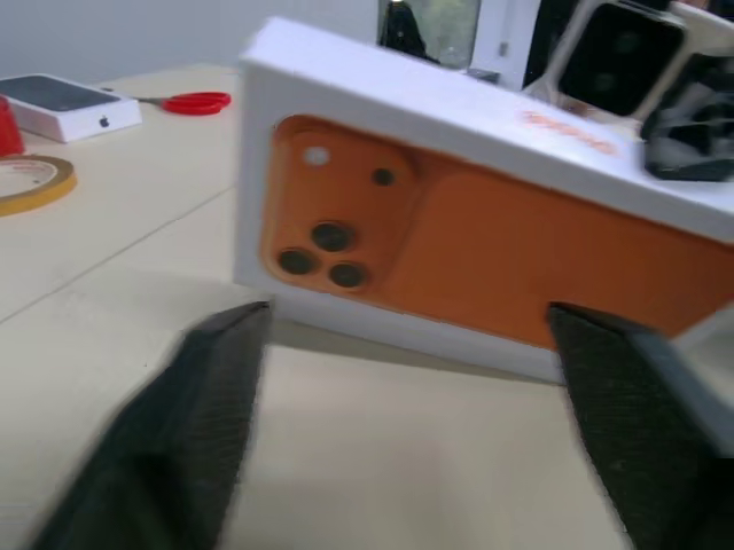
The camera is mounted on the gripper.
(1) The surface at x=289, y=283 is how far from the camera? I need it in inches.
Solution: 7.1in
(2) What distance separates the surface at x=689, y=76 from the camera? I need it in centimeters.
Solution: 17.9cm
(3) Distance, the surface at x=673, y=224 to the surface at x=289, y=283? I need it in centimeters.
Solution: 13.4cm
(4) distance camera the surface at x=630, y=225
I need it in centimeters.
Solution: 14.2cm
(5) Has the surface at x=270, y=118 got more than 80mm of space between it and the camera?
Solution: yes
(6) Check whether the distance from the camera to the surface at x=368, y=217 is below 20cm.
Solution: yes
